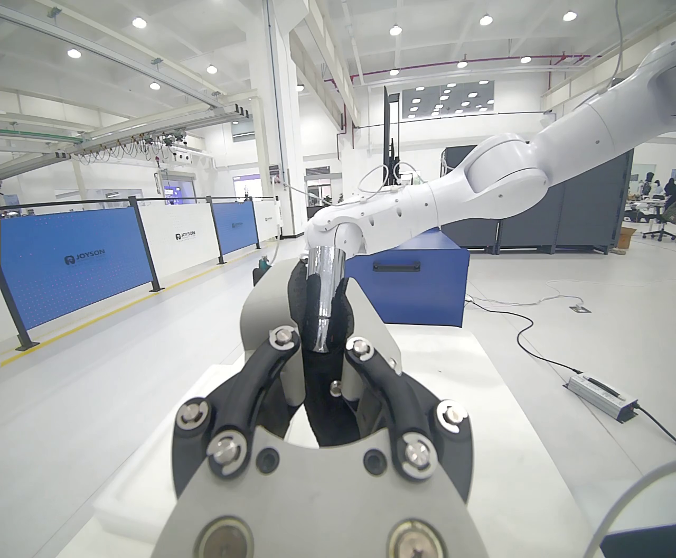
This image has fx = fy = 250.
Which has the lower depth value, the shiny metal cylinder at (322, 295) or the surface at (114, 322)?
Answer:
shiny metal cylinder at (322, 295)
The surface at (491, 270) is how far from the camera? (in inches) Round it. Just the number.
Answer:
126
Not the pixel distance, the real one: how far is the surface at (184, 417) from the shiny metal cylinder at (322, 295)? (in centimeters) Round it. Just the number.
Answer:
7
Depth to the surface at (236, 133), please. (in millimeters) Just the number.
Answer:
6520
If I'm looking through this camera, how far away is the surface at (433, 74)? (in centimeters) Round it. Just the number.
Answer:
624
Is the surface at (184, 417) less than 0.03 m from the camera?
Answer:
No.
